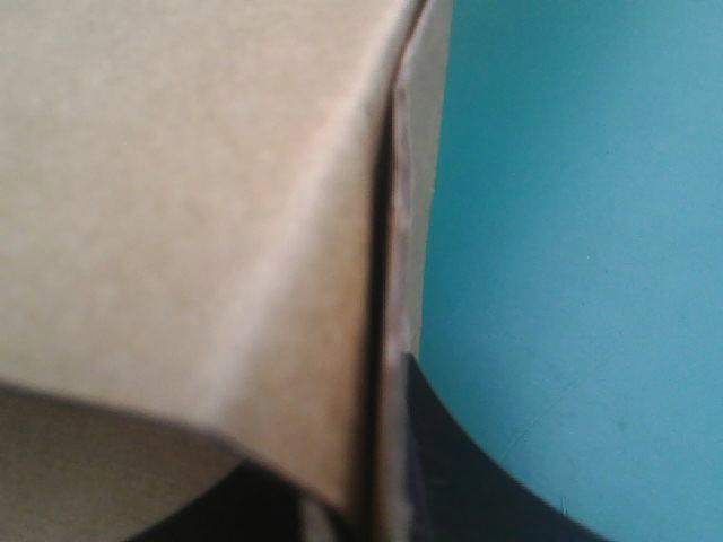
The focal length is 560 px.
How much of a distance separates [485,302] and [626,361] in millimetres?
58

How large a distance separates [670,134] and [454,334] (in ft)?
0.441

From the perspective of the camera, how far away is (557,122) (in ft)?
0.900

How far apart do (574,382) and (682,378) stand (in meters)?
0.038

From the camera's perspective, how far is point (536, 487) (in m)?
0.205

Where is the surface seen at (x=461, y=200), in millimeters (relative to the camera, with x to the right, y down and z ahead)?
(49, -21, 269)

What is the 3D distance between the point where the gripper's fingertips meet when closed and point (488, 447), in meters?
0.114

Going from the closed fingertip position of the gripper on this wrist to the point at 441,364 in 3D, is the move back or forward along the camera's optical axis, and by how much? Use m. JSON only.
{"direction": "forward", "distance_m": 0.113}

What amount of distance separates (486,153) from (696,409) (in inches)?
5.57

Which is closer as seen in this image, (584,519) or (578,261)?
(584,519)

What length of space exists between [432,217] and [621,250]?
84 mm

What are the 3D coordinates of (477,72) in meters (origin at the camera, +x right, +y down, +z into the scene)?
(0.063, -0.093, 0.302)

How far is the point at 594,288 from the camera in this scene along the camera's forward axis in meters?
0.233

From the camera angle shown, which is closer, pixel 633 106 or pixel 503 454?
pixel 503 454

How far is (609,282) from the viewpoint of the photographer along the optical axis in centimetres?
23.2

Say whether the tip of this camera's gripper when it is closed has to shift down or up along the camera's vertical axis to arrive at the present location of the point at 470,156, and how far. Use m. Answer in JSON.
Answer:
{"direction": "up", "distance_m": 0.076}

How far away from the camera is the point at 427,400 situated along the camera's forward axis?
0.321 ft

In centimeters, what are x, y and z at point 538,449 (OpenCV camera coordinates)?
(6.7, 7.7, 21.0)

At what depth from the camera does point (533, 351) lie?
8.95 inches

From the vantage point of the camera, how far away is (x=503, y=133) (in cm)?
28.0

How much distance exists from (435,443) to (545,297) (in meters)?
0.168

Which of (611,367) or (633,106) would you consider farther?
(633,106)

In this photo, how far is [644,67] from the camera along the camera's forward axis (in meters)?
0.275

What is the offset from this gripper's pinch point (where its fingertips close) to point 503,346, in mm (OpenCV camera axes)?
(58, 10, 109)

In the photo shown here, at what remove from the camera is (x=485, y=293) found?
0.802 feet
